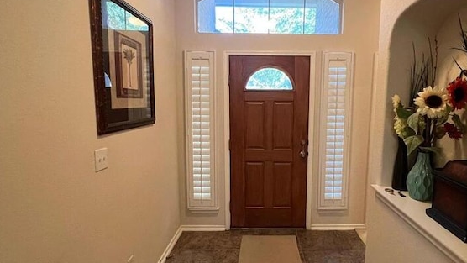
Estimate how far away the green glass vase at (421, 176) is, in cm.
159.3
